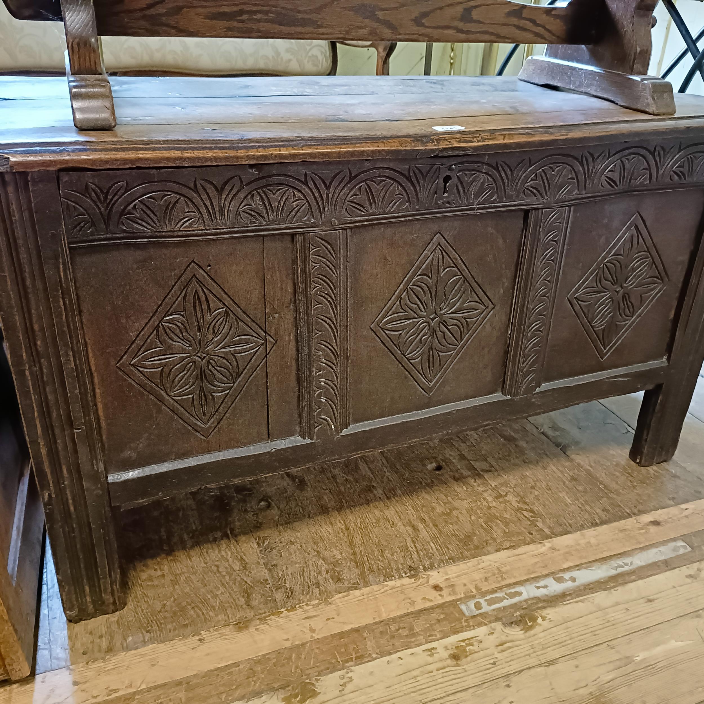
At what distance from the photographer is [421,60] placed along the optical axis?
3.31 metres

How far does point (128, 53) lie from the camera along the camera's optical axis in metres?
2.50

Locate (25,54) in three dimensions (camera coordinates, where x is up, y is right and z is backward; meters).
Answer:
(1.07, -1.18, -2.37)

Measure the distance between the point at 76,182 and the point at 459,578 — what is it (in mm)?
933

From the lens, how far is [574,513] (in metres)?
1.40

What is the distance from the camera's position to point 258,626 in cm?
112

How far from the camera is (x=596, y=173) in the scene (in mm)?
1165

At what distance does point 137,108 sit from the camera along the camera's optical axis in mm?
1074

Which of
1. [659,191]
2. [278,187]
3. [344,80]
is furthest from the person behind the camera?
[344,80]

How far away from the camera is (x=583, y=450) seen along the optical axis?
161 cm

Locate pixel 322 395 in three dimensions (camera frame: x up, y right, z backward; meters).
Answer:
(-0.08, -0.05, -1.15)

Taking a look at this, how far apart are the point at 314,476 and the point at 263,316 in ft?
1.86

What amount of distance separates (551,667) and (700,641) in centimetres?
28

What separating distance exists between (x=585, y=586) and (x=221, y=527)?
72 centimetres

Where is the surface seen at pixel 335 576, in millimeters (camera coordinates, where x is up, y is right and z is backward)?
(-419, -30, -1229)

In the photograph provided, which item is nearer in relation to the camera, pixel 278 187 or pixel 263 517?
pixel 278 187

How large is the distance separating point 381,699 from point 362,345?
0.57m

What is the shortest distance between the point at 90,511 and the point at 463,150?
82cm

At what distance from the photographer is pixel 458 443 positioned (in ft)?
5.35

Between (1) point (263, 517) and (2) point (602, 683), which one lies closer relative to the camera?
(2) point (602, 683)

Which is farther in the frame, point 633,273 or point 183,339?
point 633,273

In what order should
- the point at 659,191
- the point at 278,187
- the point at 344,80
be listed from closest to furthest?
1. the point at 278,187
2. the point at 659,191
3. the point at 344,80

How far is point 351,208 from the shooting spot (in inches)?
40.1
